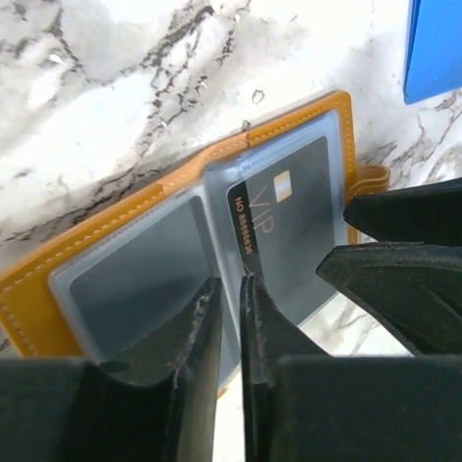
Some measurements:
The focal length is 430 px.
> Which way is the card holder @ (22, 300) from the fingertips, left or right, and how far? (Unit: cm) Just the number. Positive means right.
-6
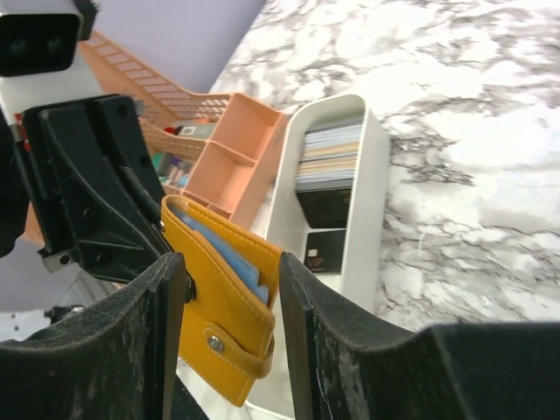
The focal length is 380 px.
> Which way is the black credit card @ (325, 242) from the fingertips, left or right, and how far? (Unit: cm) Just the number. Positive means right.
+10
